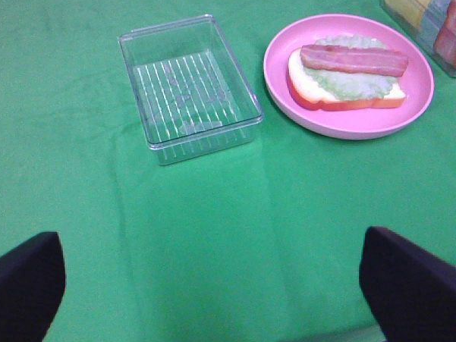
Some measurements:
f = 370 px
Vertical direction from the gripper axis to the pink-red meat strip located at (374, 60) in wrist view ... Up.
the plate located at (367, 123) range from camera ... 462 mm.
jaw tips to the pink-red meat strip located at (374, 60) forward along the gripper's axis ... 394 mm.
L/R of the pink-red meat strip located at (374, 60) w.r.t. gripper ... Right.
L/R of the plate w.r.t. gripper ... Right.
